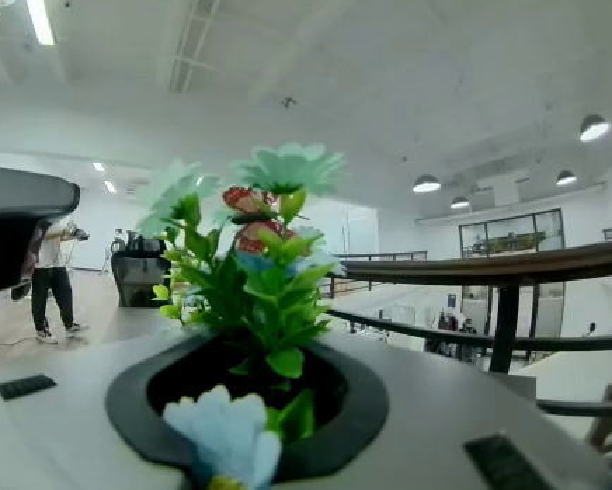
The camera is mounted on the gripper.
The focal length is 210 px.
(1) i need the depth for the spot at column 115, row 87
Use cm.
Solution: 165.5
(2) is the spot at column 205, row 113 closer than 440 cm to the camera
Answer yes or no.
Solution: Yes.
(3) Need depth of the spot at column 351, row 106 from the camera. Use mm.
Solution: 3273
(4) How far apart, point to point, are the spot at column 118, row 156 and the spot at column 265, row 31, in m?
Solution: 2.479
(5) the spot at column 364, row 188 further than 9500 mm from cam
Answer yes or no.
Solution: No.
